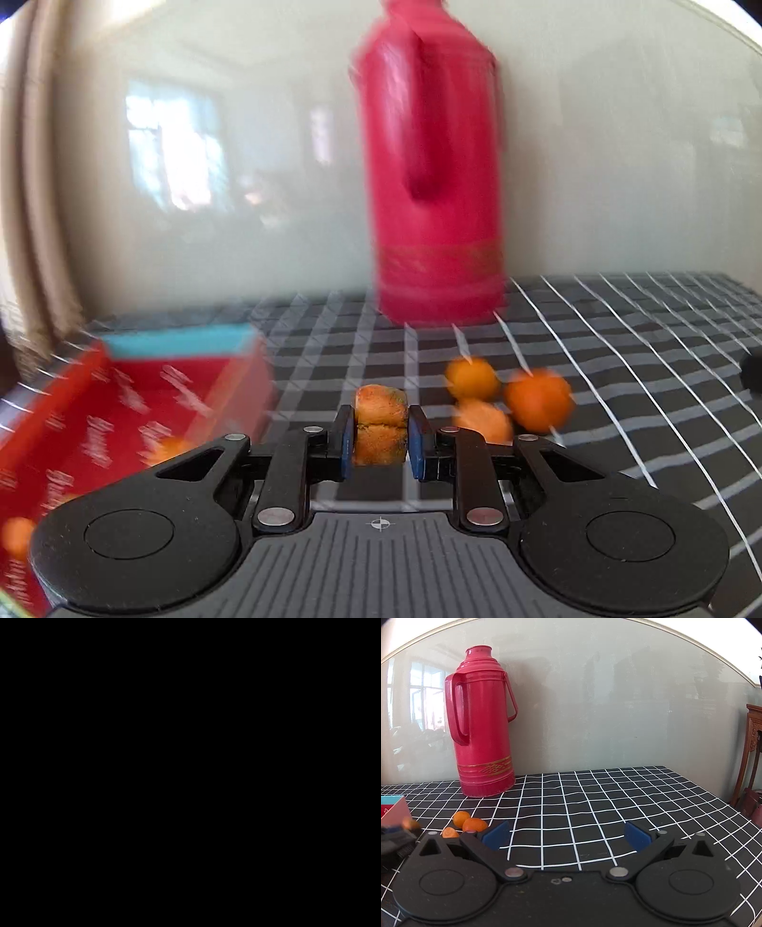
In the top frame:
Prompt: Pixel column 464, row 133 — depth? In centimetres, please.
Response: Around 27.0 cm.

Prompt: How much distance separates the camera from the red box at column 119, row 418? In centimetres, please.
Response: Around 23.3 cm.

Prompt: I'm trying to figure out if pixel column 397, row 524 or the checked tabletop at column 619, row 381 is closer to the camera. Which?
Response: Pixel column 397, row 524.

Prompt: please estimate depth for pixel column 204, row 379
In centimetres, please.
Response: Around 26.0 cm.

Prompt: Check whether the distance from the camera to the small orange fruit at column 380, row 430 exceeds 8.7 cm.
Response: Yes.

